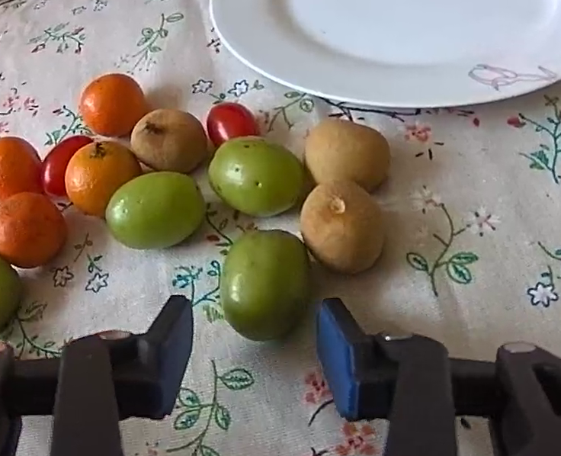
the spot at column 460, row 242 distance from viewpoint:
18.1 centimeters
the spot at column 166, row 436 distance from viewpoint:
17.0 centimeters
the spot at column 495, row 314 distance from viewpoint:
16.5 centimeters
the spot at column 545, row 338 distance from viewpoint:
15.7 centimeters
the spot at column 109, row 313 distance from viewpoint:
19.9 centimeters
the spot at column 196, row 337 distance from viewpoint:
18.6 centimeters
